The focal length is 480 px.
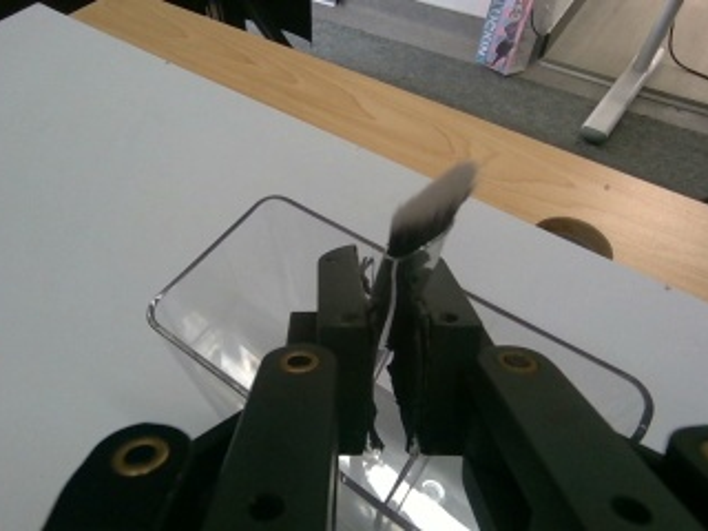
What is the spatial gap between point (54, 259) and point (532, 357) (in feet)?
0.946

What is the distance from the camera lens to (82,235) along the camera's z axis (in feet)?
0.944

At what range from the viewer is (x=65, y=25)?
1.433 ft

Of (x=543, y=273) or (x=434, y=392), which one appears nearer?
(x=434, y=392)

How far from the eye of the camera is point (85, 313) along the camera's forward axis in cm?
25.6

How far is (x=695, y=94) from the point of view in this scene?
4.732 feet

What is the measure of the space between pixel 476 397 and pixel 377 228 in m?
0.220

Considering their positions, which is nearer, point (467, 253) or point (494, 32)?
point (467, 253)

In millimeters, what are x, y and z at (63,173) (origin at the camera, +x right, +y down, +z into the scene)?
(-200, -63, 320)

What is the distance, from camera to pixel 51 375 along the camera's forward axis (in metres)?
0.235

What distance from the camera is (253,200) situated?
30.4cm

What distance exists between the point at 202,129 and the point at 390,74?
4.285 ft

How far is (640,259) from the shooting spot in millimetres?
300

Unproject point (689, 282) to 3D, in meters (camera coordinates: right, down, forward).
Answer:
(0.196, 0.010, 0.290)

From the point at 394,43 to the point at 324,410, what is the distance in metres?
1.750

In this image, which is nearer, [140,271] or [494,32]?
[140,271]

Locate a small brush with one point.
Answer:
(432,211)

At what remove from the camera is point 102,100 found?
1.208ft
